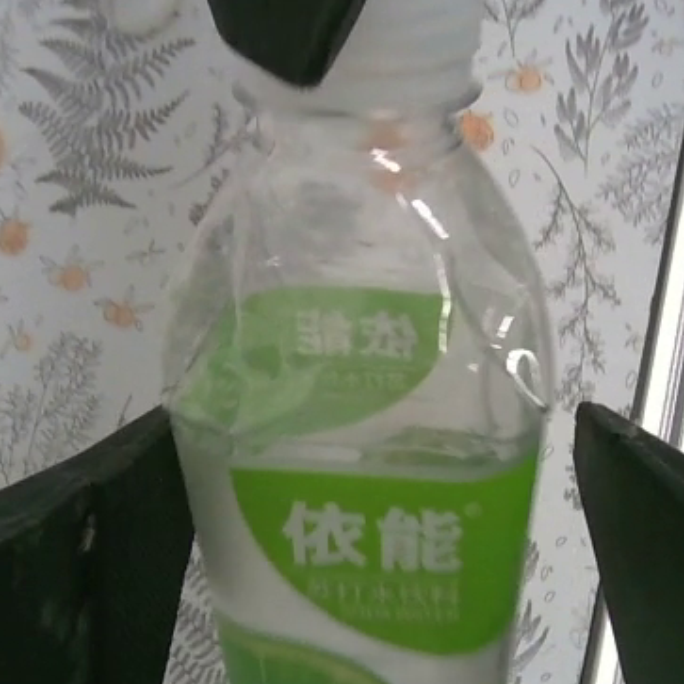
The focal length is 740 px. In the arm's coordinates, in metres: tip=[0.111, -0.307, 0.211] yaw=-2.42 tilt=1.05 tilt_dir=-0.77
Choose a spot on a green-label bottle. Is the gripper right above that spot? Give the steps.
Green-label bottle: at (370, 526)
Going straight down, the gripper lands at: (387, 414)
Error right in the picture ≈ 0.005 m (as if seen from straight overhead; perspective puts the point's pixel left of the landing spot)
Error up in the picture ≈ -0.017 m
Picture right, in the arm's axes = (cos(yaw), sin(yaw)) = (cos(-2.42), sin(-2.42)) = (-0.751, -0.661)
Picture up, in the arm's axes = (-sin(yaw), cos(yaw)) = (0.661, -0.751)
Move = error right × picture right + error up × picture up = 0.005 × (-0.751, -0.661) + (-0.017) × (0.661, -0.751) = (-0.015, 0.009) m
New position = tip + move = (0.111, -0.307) + (-0.015, 0.009) = (0.096, -0.298) m
Distance to move = √((-0.015)² + 0.009²) = 0.017 m
Lined up (within 0.02 m)? 0.017 < 0.02, so yes
